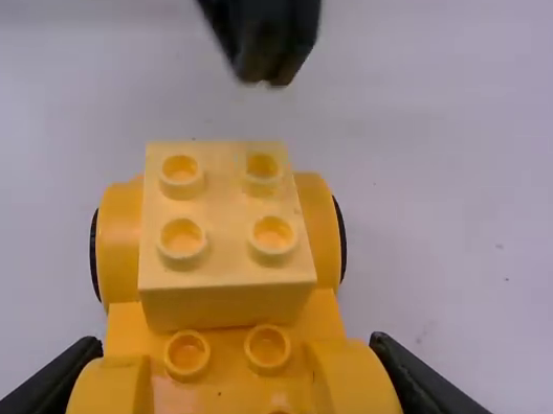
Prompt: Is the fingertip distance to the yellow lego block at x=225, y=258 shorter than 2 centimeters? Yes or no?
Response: No

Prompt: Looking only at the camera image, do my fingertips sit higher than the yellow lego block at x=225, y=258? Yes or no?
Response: No

